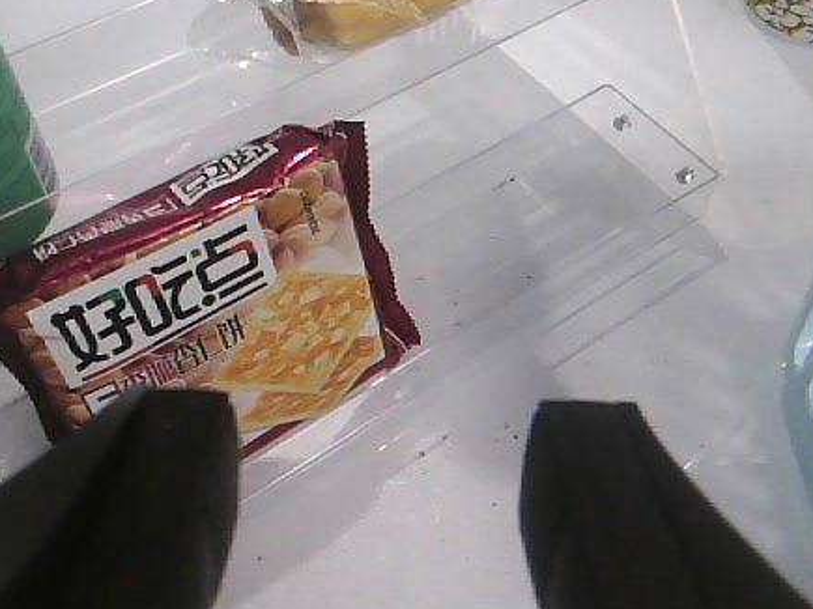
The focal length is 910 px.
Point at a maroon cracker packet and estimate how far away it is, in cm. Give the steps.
Pixel: (238, 279)
Opposite edges: (34, 399), (377, 236)
Apparent size = √((377 - 34)² + (399 - 236)²) = 380 px
Physical size ≈ 13.7 cm
Depth = focal length · physical size / apparent size = 910 · 13.7 / 380 = 32.8 cm
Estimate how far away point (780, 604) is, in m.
0.08
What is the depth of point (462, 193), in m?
0.48
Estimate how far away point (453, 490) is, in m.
0.38
